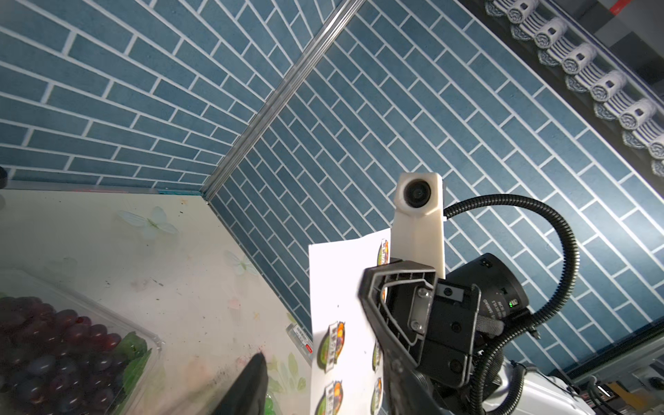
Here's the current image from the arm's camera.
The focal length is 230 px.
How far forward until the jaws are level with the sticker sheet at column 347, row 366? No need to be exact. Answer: 1cm more.
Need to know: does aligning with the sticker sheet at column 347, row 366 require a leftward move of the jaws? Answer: no
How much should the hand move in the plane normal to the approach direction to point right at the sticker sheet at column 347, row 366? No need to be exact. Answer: It's 1cm to the right and 2cm down in the gripper's frame.
